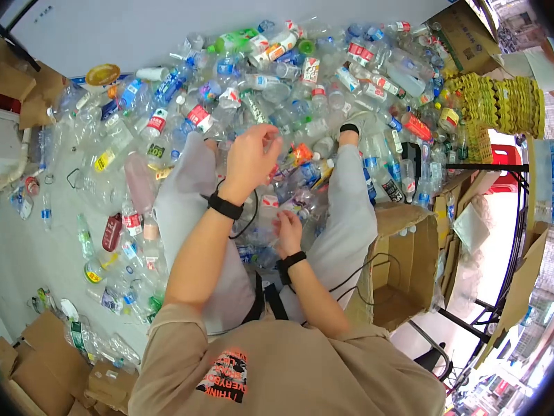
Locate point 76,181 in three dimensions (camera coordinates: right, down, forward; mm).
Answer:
(-897, -111, 631)

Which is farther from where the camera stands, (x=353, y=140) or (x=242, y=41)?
(x=353, y=140)

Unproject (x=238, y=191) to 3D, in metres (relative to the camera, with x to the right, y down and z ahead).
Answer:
(-0.063, -0.027, 0.342)

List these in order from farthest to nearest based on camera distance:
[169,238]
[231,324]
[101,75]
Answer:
[101,75] → [231,324] → [169,238]

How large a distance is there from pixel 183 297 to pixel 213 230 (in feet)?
0.43

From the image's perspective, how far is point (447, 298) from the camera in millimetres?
1071

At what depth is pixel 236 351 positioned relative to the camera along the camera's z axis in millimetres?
280

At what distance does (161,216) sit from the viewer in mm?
349

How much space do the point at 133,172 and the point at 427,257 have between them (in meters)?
1.29

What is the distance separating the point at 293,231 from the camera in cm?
53.5

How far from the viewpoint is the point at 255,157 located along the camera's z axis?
348 millimetres

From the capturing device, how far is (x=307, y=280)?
1.549 feet

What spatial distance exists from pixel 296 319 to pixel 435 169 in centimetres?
105.3

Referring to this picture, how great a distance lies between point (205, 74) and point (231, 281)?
0.71m

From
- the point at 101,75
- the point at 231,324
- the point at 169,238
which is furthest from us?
the point at 101,75

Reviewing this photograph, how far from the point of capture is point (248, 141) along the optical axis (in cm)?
33.7

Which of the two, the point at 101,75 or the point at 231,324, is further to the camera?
the point at 101,75

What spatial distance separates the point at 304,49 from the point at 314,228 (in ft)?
2.44

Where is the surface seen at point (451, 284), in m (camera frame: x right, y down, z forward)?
(1.205, 0.539, 1.024)

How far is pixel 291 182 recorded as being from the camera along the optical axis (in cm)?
79.6

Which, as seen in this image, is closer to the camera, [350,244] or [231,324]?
[231,324]

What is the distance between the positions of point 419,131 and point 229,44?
0.98m

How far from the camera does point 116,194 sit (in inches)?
27.80
